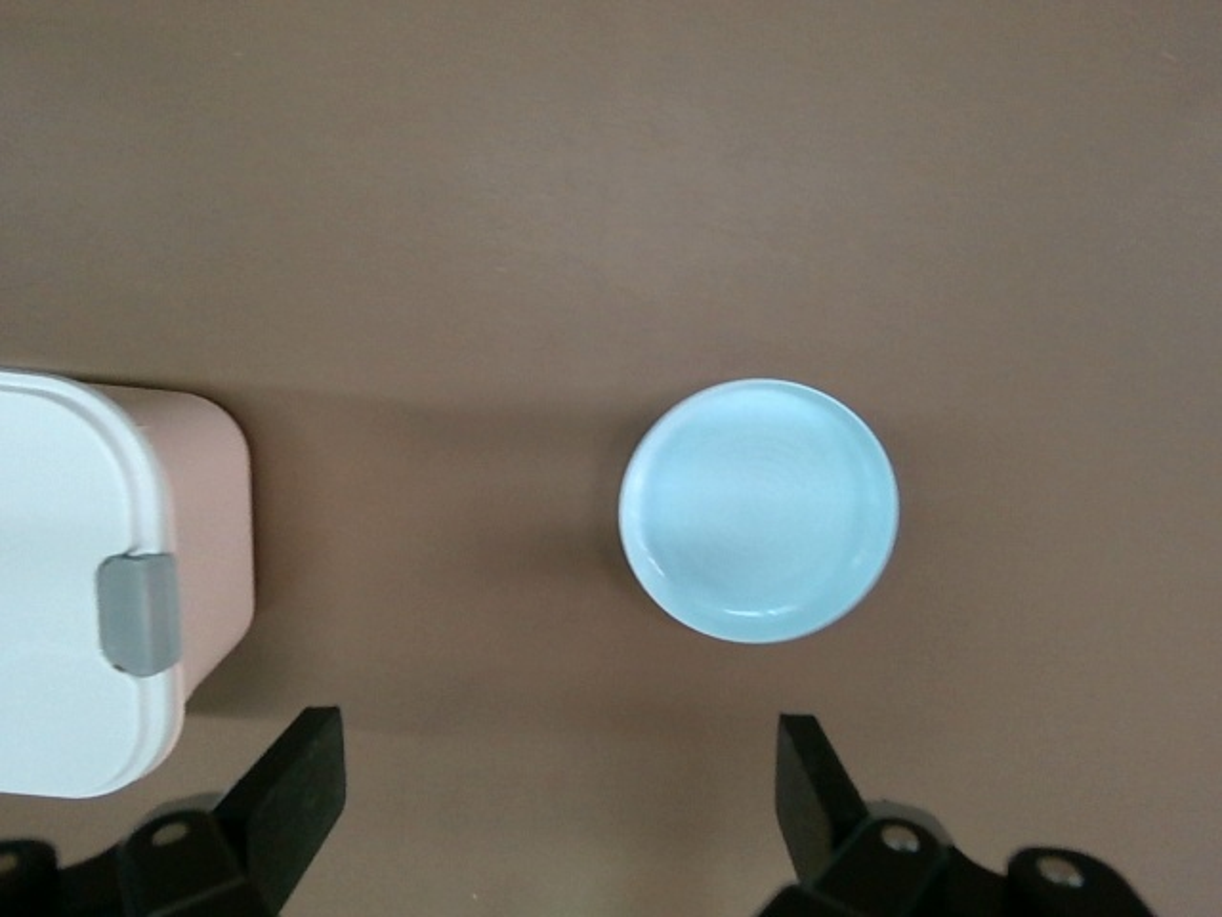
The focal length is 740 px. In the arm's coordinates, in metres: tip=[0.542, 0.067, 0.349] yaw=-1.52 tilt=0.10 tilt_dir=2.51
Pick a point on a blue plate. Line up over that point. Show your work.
Blue plate: pixel (758, 509)
Going straight down, the gripper lands at: (627, 449)
Offset right in the picture ≈ 0.091 m
Offset up in the picture ≈ -0.041 m
Picture right, in the arm's axes = (cos(yaw), sin(yaw)) = (cos(-1.52), sin(-1.52)) = (0.051, -0.999)
Picture up, in the arm's axes = (-sin(yaw), cos(yaw)) = (0.999, 0.051)
Move = offset right × picture right + offset up × picture up = 0.091 × (0.051, -0.999) + (-0.041) × (0.999, 0.051) = (-0.036, -0.093) m
New position = tip + move = (0.542, 0.067) + (-0.036, -0.093) = (0.506, -0.026) m
Length of the move = √((-0.036)² + (-0.093)²) = 0.100 m
Already lined up (within 0.02 m)? 0.100 ≥ 0.02, so no
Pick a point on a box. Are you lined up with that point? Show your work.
Box: pixel (88, 595)
Going straight down, the gripper lands at: (627, 449)
Offset right in the picture ≈ -0.272 m
Offset up in the picture ≈ -0.048 m
Picture right, in the arm's axes = (cos(yaw), sin(yaw)) = (cos(-1.52), sin(-1.52)) = (0.051, -0.999)
Picture up, in the arm's axes = (-sin(yaw), cos(yaw)) = (0.999, 0.051)
Move = offset right × picture right + offset up × picture up = -0.272 × (0.051, -0.999) + (-0.048) × (0.999, 0.051) = (-0.062, 0.269) m
New position = tip + move = (0.542, 0.067) + (-0.062, 0.269) = (0.480, 0.336) m
Length of the move = √((-0.062)² + 0.269²) = 0.276 m
Lined up (within 0.02 m)? 0.276 ≥ 0.02, so no
